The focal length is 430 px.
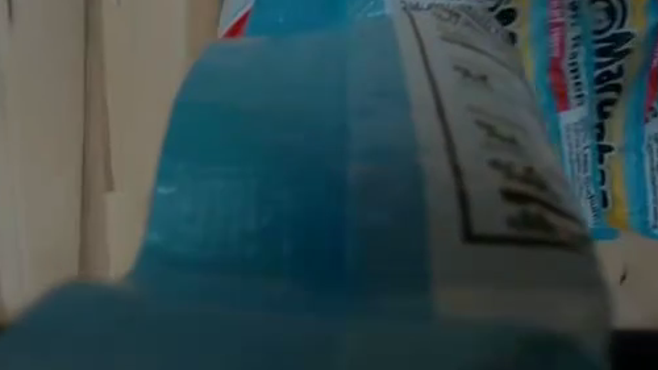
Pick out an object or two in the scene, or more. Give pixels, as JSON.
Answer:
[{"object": "flat silvery-blue plastic noodle packet", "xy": [342, 183]}]

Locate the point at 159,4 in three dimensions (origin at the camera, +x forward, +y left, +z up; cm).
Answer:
(22.2, 9.1, 9.7)

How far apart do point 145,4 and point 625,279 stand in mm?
392

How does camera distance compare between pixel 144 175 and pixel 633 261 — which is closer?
pixel 144 175

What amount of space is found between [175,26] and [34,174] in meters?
0.120

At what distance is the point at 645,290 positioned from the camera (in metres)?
0.352

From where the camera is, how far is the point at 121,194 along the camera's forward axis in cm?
25.3

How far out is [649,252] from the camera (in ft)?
1.114

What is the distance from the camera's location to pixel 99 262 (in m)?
0.265

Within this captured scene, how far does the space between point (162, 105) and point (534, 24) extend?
0.718 feet

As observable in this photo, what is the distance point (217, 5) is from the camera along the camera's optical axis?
0.227m

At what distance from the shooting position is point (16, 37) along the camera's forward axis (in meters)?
0.214

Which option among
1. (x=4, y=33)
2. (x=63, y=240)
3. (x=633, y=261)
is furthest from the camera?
(x=633, y=261)

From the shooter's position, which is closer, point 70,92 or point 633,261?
point 70,92

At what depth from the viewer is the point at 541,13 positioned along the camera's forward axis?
0.245 meters

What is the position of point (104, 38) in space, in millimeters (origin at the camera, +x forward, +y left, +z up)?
(222, 122, 79)

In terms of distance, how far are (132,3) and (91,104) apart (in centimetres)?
6.1

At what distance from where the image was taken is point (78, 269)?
264 millimetres
